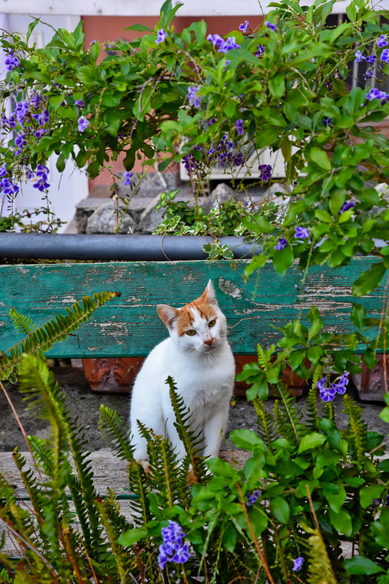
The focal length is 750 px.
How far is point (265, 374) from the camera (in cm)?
102.0
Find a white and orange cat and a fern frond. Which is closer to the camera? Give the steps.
White and orange cat: at (189, 374), depth ≈ 135.9 cm
Fern frond: at (188, 433), depth ≈ 106.1 cm
Depths: 106.1 < 135.9
Closer: fern frond
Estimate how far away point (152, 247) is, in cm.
142.6
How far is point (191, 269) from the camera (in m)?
1.40
